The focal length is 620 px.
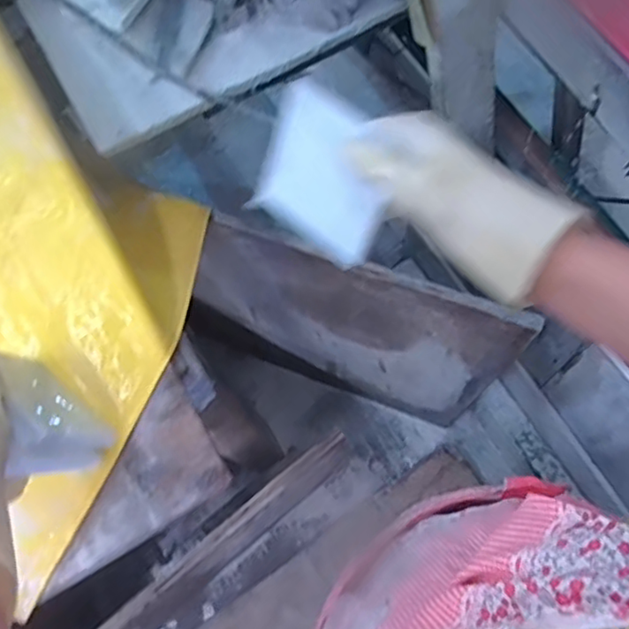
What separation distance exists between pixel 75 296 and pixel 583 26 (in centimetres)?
55.2

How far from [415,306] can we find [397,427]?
0.572m

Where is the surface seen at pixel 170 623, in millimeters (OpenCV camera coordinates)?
(-266, 572, 1147)

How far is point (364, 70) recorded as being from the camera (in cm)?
147.2

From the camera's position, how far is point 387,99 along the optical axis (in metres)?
1.489

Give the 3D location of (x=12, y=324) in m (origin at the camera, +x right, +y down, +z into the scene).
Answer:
(-0.252, 0.008, 0.517)

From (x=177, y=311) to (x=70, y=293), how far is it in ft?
0.305

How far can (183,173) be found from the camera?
152.5 cm

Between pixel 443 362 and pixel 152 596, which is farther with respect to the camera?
pixel 443 362

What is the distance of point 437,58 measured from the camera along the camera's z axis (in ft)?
2.347

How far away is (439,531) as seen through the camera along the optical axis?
416 millimetres

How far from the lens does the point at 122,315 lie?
1.694ft

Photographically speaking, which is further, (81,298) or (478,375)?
(478,375)

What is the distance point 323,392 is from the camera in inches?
53.88

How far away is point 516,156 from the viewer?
0.896 meters

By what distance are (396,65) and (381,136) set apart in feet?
3.825

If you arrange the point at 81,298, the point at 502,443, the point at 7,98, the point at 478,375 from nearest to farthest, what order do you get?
the point at 81,298 < the point at 7,98 < the point at 478,375 < the point at 502,443

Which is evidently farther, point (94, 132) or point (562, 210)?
point (94, 132)

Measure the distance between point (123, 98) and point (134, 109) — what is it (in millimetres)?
20

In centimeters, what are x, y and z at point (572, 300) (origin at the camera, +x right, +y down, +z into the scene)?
(15.5, -0.8, 37.3)

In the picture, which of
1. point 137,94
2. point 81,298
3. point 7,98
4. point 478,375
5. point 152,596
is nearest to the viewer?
point 81,298

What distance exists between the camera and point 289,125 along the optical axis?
458 mm

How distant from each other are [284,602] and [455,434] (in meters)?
0.458
